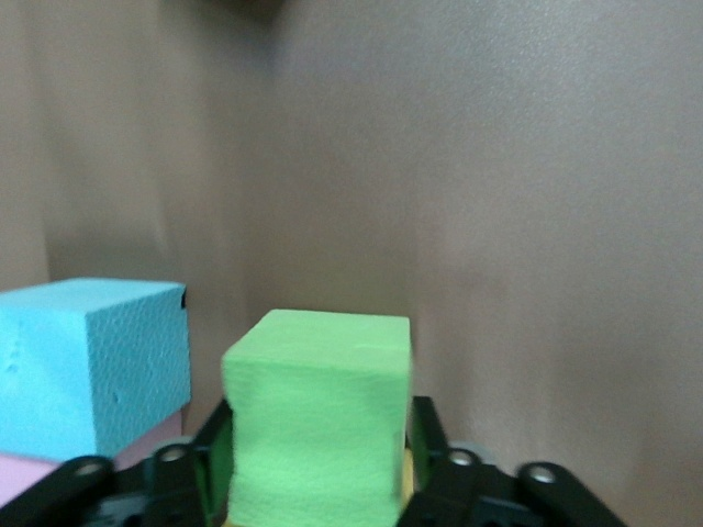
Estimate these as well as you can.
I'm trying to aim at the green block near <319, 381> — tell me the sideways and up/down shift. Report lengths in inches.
0.0 inches left; 1.2 inches up.
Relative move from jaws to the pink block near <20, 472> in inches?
4.7 inches left; 0.7 inches down; 0.1 inches back.
